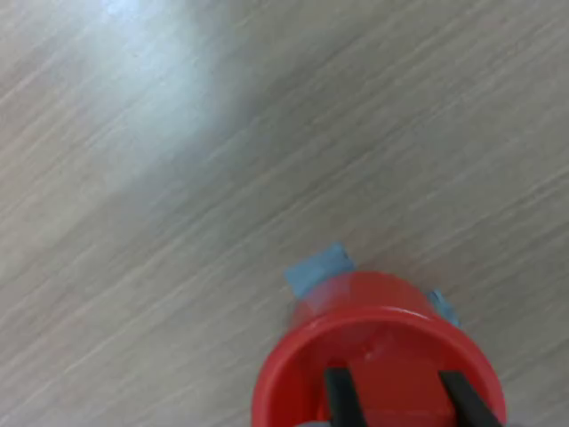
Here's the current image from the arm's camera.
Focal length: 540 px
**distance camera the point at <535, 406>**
About 27.9 cm

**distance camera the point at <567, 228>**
About 26.1 cm

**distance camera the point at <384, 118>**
About 25.9 cm

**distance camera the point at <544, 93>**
About 25.1 cm

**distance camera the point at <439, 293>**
About 27.3 cm

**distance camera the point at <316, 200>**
About 26.9 cm

